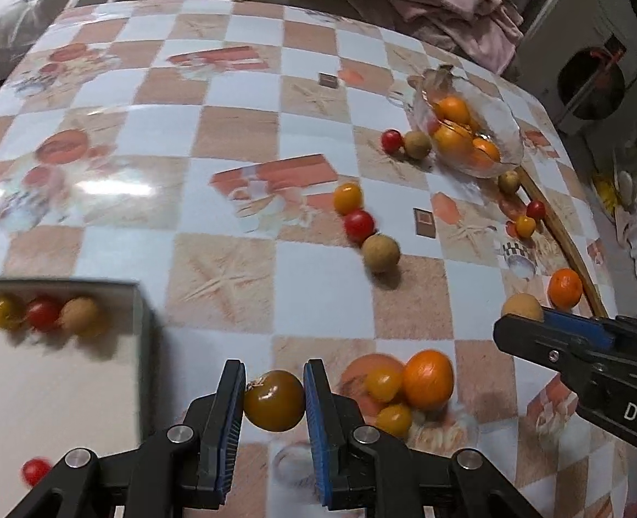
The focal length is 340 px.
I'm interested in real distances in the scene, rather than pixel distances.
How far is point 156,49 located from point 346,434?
38.5cm

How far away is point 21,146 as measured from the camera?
19.8 centimetres

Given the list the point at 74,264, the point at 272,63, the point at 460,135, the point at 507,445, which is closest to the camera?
the point at 74,264

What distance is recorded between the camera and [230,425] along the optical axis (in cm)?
7.6

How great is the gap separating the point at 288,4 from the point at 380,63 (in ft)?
1.700

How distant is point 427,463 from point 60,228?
246 millimetres

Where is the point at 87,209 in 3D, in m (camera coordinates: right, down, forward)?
(-0.159, -0.038, 0.195)

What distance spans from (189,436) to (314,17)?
0.466 m

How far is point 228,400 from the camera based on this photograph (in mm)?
84

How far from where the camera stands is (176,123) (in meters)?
0.244

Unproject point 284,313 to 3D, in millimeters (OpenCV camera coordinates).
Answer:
(-20, 33, 204)

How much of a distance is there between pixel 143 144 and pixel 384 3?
29.79 inches

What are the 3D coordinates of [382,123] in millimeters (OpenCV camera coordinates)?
(64, -131, 306)

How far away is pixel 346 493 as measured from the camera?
0.196 ft

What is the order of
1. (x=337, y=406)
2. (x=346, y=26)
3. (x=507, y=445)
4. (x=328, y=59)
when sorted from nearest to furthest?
(x=337, y=406) < (x=507, y=445) < (x=328, y=59) < (x=346, y=26)

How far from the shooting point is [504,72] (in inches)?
27.56

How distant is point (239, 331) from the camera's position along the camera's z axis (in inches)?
7.54

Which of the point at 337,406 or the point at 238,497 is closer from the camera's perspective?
the point at 337,406

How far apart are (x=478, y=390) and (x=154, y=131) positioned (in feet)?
1.051

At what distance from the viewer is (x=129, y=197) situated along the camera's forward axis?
8.15 inches

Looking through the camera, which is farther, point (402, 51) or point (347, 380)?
point (402, 51)

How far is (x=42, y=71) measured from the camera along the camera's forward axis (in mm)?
239

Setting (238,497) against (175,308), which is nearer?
(238,497)
